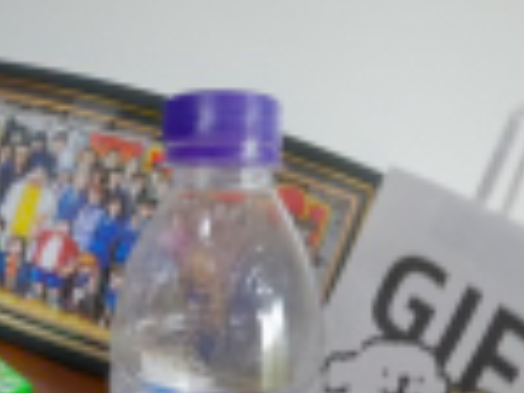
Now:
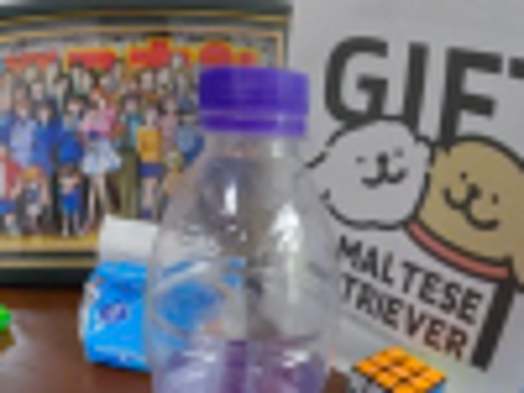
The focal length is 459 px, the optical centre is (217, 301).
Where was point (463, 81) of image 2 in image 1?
[499, 341]
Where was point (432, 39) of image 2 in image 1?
[488, 289]
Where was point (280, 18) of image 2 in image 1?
[364, 185]
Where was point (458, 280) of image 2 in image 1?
out of view
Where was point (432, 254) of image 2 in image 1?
out of view
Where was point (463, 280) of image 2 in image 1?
out of view
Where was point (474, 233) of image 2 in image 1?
out of view
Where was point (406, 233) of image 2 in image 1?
out of view
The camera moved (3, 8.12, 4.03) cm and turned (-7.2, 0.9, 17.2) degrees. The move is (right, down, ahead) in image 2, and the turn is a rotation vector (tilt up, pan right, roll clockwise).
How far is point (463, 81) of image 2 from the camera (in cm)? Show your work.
Same point in image 1: (499, 341)
Lens distortion: too large to triangulate
Depth by eye ≈ 25.2 cm
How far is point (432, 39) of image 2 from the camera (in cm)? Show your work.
Same point in image 1: (488, 289)
Lens distortion: too large to triangulate
Depth by eye ≈ 26.0 cm
